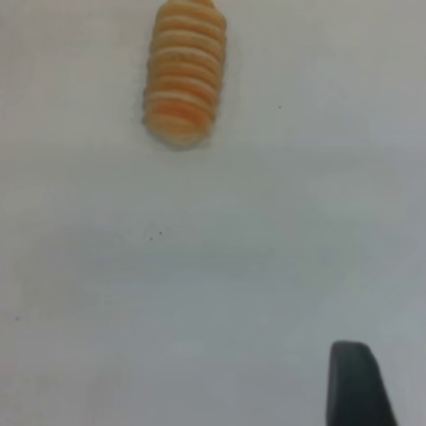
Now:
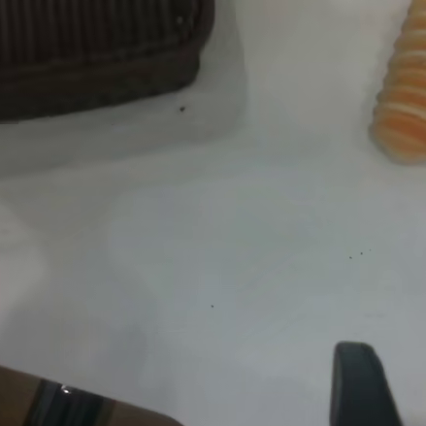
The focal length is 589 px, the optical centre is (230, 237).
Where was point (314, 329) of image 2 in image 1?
[129, 313]
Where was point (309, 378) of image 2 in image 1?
[132, 361]
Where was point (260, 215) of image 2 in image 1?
[54, 220]
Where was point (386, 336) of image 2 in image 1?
[198, 301]
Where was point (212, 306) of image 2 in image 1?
[17, 318]
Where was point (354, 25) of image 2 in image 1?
[111, 42]
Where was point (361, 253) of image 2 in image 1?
[160, 233]
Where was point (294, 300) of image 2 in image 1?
[103, 291]
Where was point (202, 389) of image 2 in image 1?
[20, 405]
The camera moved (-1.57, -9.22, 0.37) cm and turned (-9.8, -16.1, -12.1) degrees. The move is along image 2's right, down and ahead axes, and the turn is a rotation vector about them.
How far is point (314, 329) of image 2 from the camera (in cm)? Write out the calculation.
Match in image 1: (129, 313)
Lens distortion: small
Without the rotation = (129, 313) rotated by (9.8, 16.1, 12.1) degrees = (292, 207)
Shift in y = 207 - 329 = -122 px
Pixels from centre = 207 - 237 = -30 px
Depth = (focal length * move down - pixels from centre * move ahead) / shift = (589 * (-9.22) - (-30) * 0.37) / (-122) = (-5430.58 - (-11.1)) / (-122) = -5419.48 / (-122) = 44.4 cm
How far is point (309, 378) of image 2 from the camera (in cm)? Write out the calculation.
Match in image 1: (132, 361)
Lens distortion: small
Without the rotation = (132, 361) rotated by (9.8, 16.1, 12.1) degrees = (286, 253)
Shift in y = 253 - 378 = -125 px
Pixels from centre = 253 - 237 = 16 px
Depth = (focal length * move down - pixels from centre * move ahead) / shift = (589 * (-9.22) - 16 * 0.37) / (-125) = (-5430.58 - 5.92) / (-125) = -5436.5 / (-125) = 43.5 cm
